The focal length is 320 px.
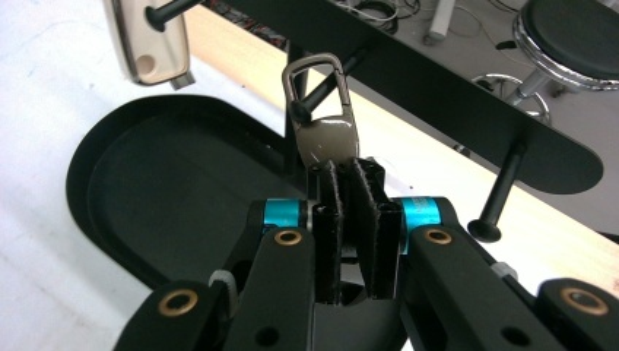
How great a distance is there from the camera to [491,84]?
1.112m

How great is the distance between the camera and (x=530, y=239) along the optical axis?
0.997 feet

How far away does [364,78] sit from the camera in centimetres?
13.0

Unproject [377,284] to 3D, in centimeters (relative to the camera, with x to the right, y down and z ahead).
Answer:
(1.8, 2.8, 8.2)

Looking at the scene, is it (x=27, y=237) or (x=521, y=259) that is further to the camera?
(x=521, y=259)

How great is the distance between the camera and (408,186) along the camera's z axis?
311 millimetres

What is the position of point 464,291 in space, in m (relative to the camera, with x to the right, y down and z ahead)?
(0.027, 0.020, 0.055)

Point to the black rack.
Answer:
[438, 94]

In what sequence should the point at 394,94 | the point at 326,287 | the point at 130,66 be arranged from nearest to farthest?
the point at 326,287, the point at 394,94, the point at 130,66

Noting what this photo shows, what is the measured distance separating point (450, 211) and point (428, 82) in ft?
0.176

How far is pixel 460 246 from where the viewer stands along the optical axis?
6.8 cm

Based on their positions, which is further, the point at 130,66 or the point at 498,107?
the point at 130,66

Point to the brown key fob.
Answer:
(326,138)

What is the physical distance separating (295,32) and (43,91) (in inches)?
11.84

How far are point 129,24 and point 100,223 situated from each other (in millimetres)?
166

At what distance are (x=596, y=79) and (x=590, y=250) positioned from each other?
2.019 feet

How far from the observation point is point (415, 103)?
0.408 ft

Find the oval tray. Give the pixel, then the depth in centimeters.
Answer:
(146,198), 26.8 centimeters

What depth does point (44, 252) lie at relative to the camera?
0.241 m

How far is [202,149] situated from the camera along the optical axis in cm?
29.3
